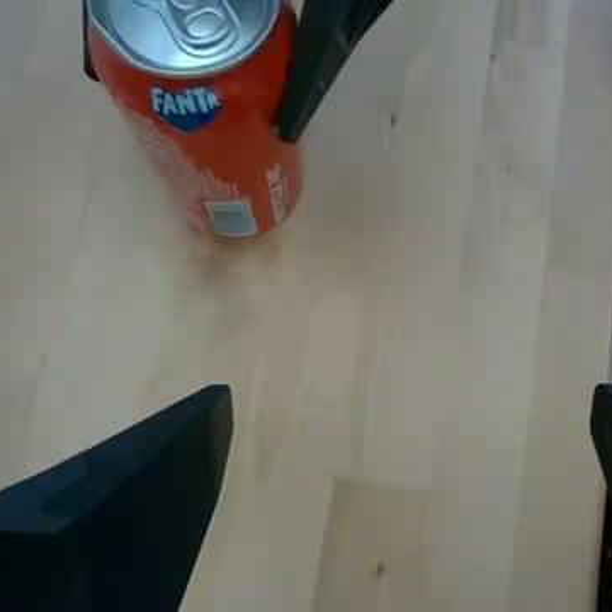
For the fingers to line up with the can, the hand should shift 0.058 meters to the left.
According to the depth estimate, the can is 0.156 meters from the camera.
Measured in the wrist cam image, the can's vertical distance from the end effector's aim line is 0.070 meters up.
